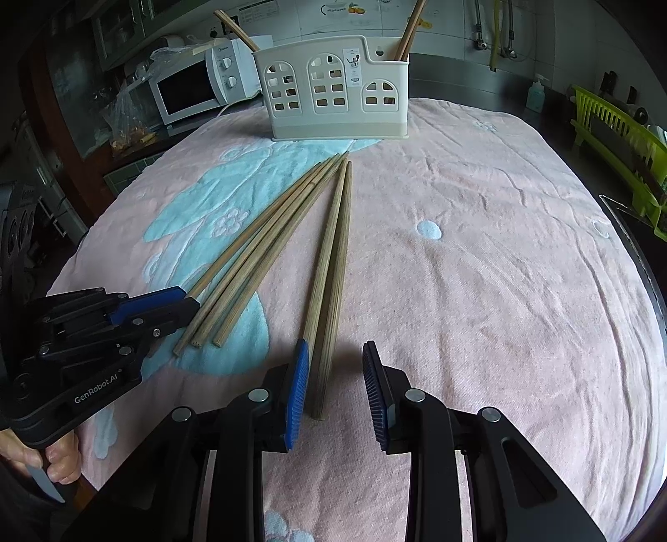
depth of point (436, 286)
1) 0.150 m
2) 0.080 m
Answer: 1
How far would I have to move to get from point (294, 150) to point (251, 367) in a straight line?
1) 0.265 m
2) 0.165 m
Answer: 1
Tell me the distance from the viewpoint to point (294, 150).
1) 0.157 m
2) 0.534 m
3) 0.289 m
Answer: 3
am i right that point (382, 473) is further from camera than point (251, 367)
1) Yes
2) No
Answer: 2
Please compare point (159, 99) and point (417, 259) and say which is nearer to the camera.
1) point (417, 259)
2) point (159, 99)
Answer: 1
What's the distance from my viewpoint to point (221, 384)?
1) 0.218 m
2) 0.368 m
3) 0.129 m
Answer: 3
